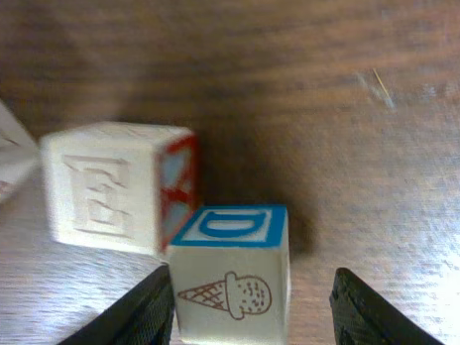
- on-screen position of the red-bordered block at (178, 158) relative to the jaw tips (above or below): Above
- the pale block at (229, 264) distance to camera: 0.080 m
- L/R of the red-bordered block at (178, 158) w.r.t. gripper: Left
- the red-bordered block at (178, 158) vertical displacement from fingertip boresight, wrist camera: 0.033 m up
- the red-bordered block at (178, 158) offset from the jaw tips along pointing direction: 0.016 m
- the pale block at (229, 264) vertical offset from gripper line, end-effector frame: 0.016 m up
